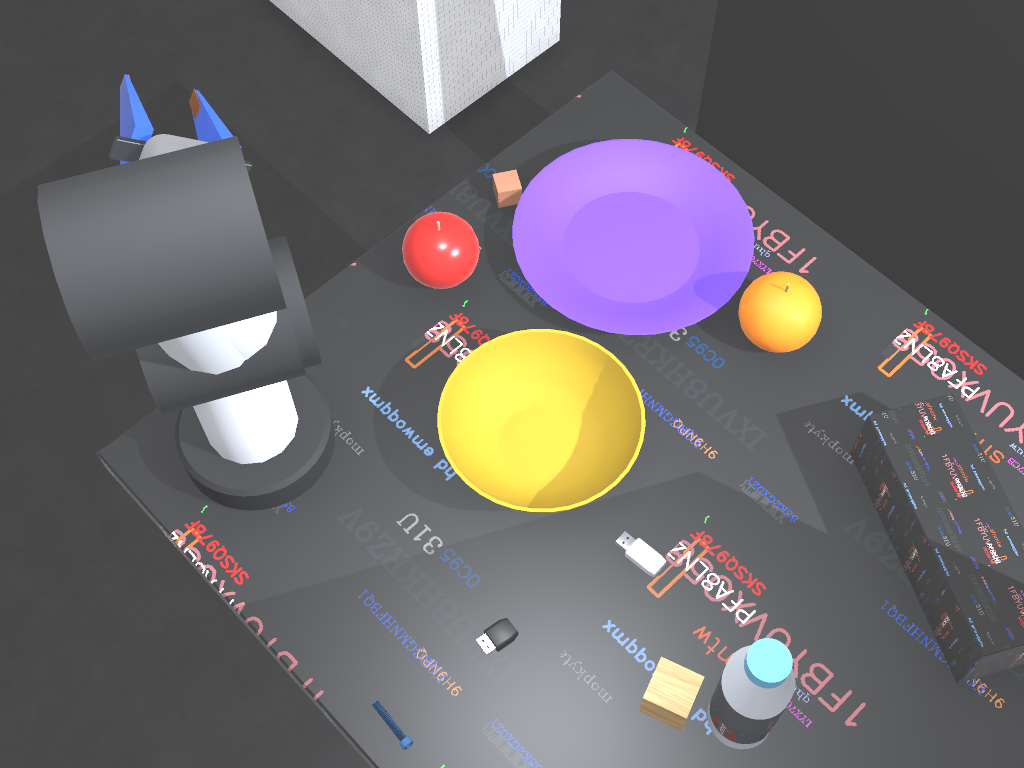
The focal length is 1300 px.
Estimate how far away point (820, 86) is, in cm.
134.5
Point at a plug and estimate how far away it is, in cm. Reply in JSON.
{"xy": [641, 554], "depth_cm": 102.6}
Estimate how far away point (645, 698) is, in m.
0.943
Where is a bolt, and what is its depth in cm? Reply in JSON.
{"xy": [393, 726], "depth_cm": 96.2}
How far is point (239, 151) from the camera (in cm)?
66.9
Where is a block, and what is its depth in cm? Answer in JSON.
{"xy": [671, 693], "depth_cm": 94.5}
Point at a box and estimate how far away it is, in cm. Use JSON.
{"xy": [949, 530], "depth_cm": 97.2}
